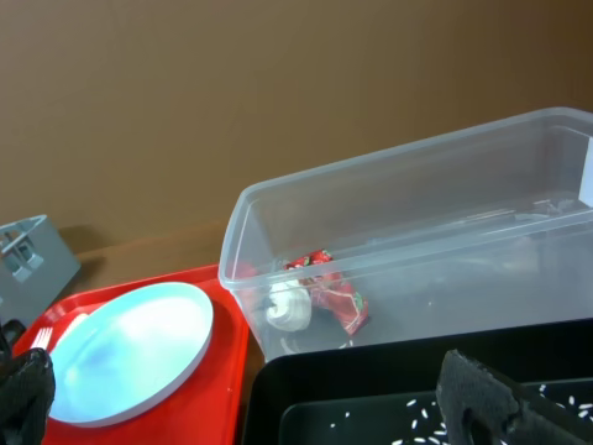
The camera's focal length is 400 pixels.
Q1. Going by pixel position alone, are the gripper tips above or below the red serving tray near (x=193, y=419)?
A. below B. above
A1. B. above

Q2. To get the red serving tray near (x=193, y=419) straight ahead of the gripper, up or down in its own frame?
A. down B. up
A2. A. down

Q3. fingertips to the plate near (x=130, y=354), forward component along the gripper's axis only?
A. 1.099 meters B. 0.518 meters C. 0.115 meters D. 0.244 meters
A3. D. 0.244 meters

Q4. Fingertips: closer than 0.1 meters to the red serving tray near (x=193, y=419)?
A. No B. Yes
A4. A. No

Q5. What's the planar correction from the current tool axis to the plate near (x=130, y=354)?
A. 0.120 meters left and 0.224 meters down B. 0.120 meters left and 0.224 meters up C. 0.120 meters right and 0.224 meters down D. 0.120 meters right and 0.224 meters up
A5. A. 0.120 meters left and 0.224 meters down

